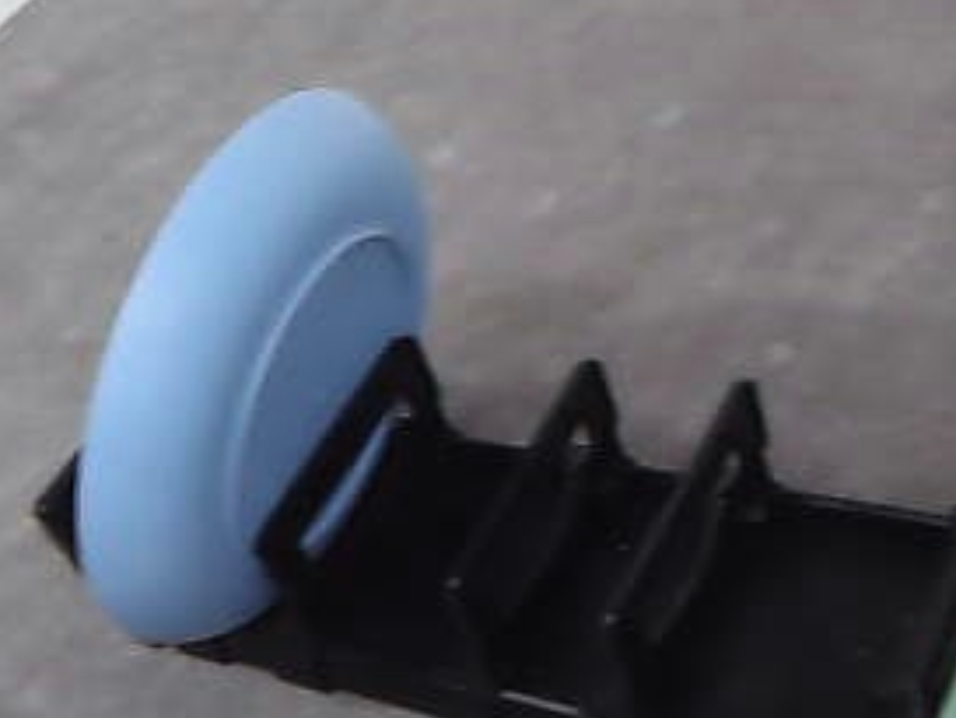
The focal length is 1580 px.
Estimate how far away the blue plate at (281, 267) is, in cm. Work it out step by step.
Physical span ≈ 18.0 cm
Opposite edges: (108, 609), (377, 121)
Span in the image = √((377 - 108)² + (609 - 121)²) = 557 px
Distance = focal length × physical span / span in the image = 1580 × 18.0 / 557 = 51.1 cm
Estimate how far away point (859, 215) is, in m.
0.657
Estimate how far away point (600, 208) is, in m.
0.718
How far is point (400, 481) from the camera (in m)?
0.605
